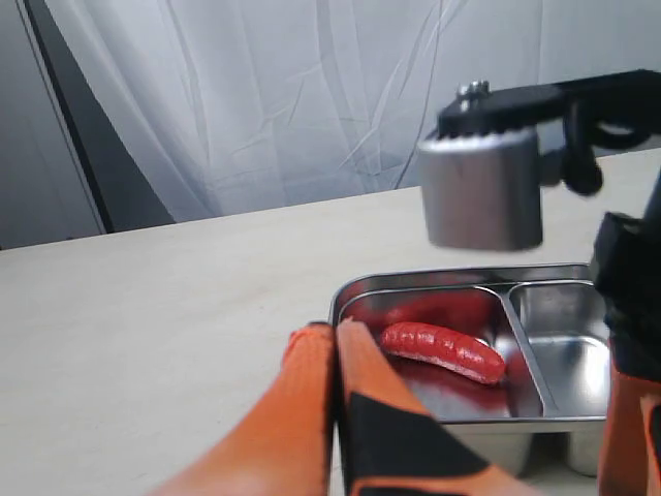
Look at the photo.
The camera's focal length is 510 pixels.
Operator: Which is at less depth: point (283, 59) or point (22, 218)? Reply in plain English.
Robot: That's point (283, 59).
Operator: Which is at less depth: point (232, 145) or point (192, 369)? Reply in plain English.
Robot: That's point (192, 369).
Operator: Which is at less depth: point (19, 181) or point (584, 246)? Reply in plain English.
Robot: That's point (584, 246).
Operator: Distance of point (53, 31) from camera < 0.7 metres? Return a boolean.
Robot: false
Operator: If you stretched a string from point (232, 145) straight to point (19, 181), how long would it be, in m? Reply in plain English.
Robot: approx 0.556 metres
